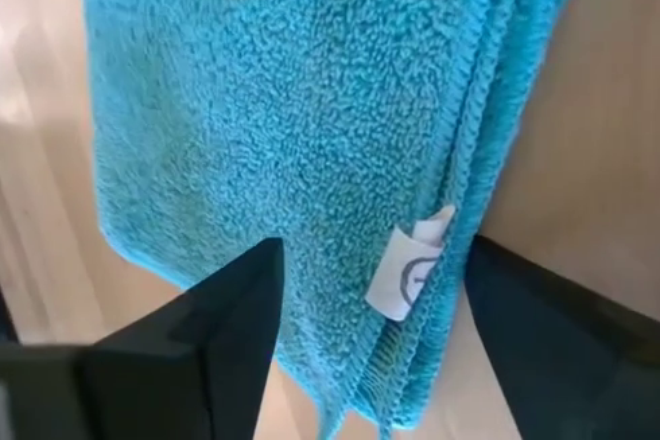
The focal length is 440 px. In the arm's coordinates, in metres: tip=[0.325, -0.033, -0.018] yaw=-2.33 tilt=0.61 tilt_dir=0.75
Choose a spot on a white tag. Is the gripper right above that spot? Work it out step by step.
White tag: pixel (410, 272)
Spot straight below the gripper: (371, 271)
Gap right in the image ≈ 0.014 m
Gap up in the image ≈ 0.007 m
Image right, in the arm's axes = (cos(yaw), sin(yaw)) = (cos(-2.33), sin(-2.33)) = (-0.688, -0.725)
Image up, in the arm's axes = (-sin(yaw), cos(yaw)) = (0.725, -0.688)
Move = gap right × image right + gap up × image up = 0.014 × (-0.688, -0.725) + 0.007 × (0.725, -0.688) = (-0.005, -0.015) m
Target = tip + move = (0.325, -0.033) + (-0.005, -0.015) = (0.320, -0.048) m
Length of the move = √((-0.005)² + (-0.015)²) = 0.016 m
Lined up (within 0.02 m)? 0.016 < 0.02, so yes
